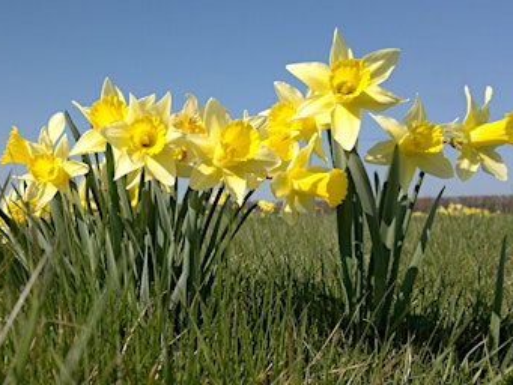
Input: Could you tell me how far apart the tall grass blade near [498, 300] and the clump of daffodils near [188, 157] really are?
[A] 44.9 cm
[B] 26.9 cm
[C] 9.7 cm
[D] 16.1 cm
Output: [B]
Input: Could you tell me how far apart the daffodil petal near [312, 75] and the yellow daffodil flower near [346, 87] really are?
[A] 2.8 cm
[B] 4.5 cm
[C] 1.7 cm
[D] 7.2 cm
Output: [A]
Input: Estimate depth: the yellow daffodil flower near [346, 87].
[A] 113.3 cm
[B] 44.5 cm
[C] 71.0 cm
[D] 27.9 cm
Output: [C]
